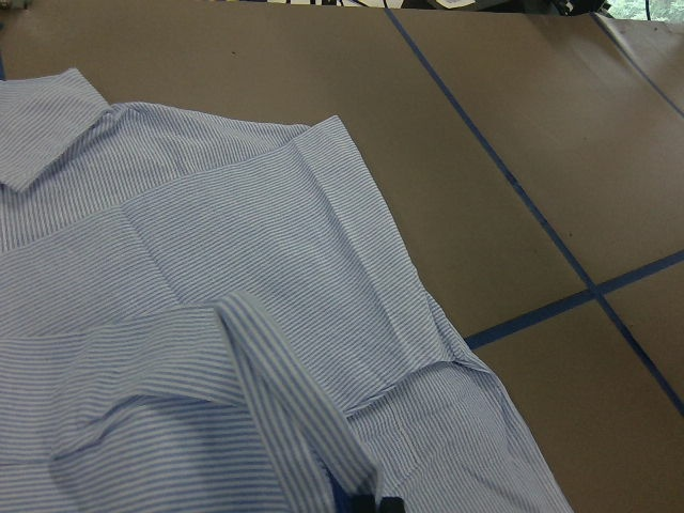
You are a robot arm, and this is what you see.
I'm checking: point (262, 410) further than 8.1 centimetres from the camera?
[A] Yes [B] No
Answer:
[A]
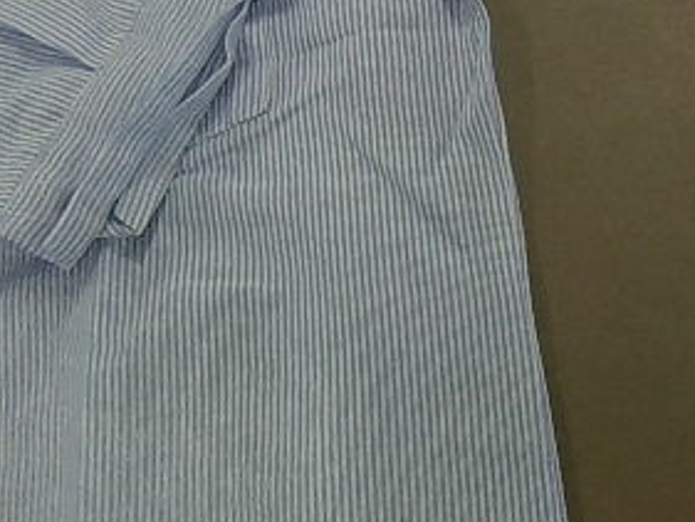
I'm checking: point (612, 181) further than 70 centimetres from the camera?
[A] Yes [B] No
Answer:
[B]
